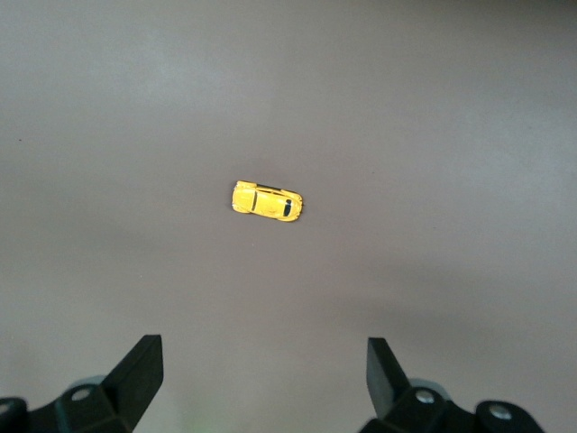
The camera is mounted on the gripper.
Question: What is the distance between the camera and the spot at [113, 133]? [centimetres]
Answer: 54.4 cm.

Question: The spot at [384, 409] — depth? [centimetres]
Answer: 12.3 cm.

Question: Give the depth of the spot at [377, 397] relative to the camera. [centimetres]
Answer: 12.8 cm.

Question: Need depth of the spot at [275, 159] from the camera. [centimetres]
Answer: 53.7 cm.

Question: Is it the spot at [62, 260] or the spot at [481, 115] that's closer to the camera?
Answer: The spot at [481, 115].

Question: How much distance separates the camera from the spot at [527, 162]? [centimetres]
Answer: 51.5 cm.

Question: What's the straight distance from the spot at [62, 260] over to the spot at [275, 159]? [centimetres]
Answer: 40.0 cm.

